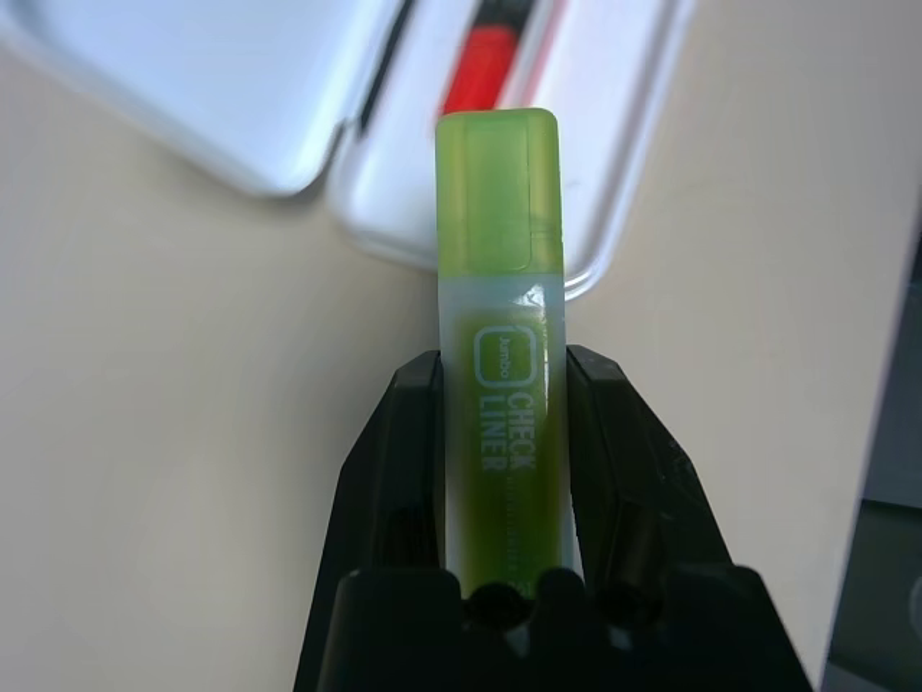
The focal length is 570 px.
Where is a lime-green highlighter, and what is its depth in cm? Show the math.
Location: (497, 159)
Edge pixels: (441, 355), (564, 352)
Size in the image = sqrt((564 - 441)**2 + (355 - 352)**2) = 123 px
Physical size ~ 2.3 cm
Distance = focal length * physical size / size in the image = 570 * 2.3 / 123 = 10.7 cm
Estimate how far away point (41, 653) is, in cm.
16.9
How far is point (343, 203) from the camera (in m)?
0.179
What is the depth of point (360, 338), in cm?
17.6
